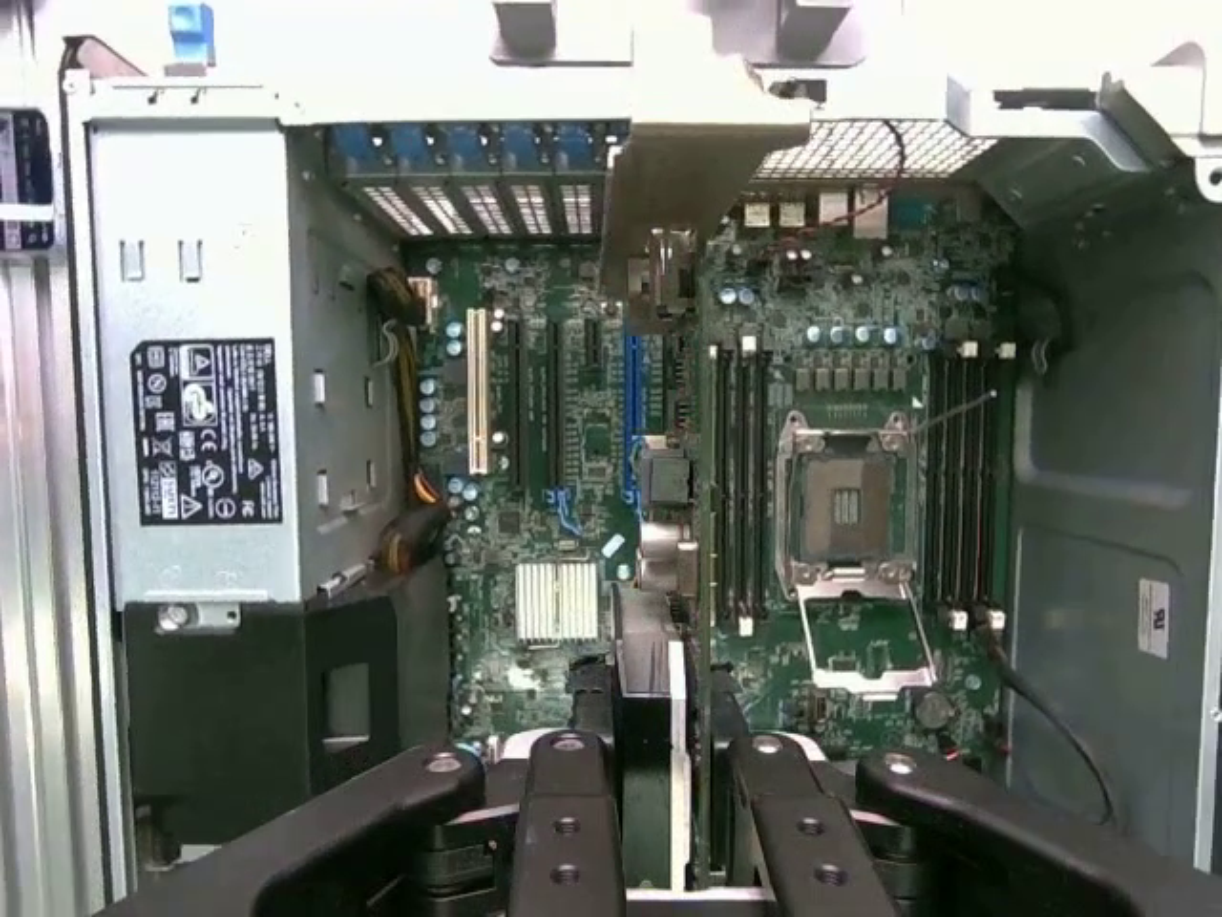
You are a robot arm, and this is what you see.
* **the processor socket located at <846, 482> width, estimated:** 0.077 m
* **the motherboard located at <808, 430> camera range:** 0.403 m
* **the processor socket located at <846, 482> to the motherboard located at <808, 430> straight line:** 0.035 m
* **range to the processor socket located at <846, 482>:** 0.407 m
